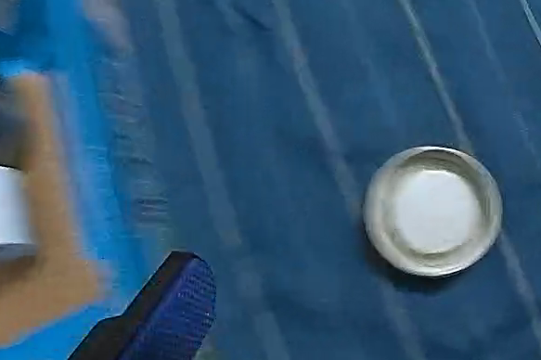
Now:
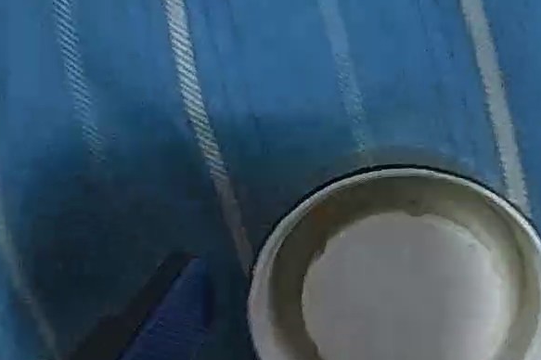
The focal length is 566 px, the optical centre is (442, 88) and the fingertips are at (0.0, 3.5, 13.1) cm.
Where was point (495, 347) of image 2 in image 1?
[474, 227]
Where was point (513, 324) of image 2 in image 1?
[480, 217]
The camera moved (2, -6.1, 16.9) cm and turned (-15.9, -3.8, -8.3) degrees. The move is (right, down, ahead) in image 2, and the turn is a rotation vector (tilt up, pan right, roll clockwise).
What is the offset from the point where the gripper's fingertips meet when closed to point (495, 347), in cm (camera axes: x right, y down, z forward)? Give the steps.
Same point in image 1: (474, 227)
Lens distortion: large, but it has little effect on this depth
Corrected for the turn = (474, 227) rotated by (15.9, 3.8, 8.3) degrees = (502, 74)
Disparity in y = 74 − 347 = -273 px
Pixels from centre = 74 − 88 = -14 px
Depth = (focal length × move down − pixels from centre × move ahead) / disparity = (566 × (-6.1) − (-14) × 16.9) / (-273) = (-3452.6 − (-236.6)) / (-273) = -3216 / (-273) = 11.8 cm
Right of the camera ≈ 1.2 cm
Down from the camera ≈ 5.8 cm
From the fingertips = (right, down, depth) − fingertips = (1.2, 5.8, 11.8) − (0.0, 3.5, 13.1) = (1.2, 2.3, -1.3) cm
Is that point where the fingertips would close? no
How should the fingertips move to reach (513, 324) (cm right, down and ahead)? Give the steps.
Same point in image 1: (480, 217)
Lens distortion: large, but it has little effect on this depth
Corrected for the turn = (480, 217) rotated by (15.9, 3.8, 8.3) degrees = (509, 65)
Disparity in y = 65 − 324 = -259 px
Pixels from centre = 65 − 88 = -23 px
Depth = (focal length × move down − pixels from centre × move ahead) / disparity = (566 × (-6.1) − (-23) × 16.9) / (-259) = (-3452.6 − (-388.7)) / (-259) = -3063.9 / (-259) = 11.8 cm
Right of the camera ≈ 1.6 cm
Down from the camera ≈ 5.3 cm
From the fingertips = (right, down, depth) − fingertips = (1.6, 5.3, 11.8) − (0.0, 3.5, 13.1) = (1.6, 1.8, -1.3) cm
Is that point where the fingertips would close? maybe
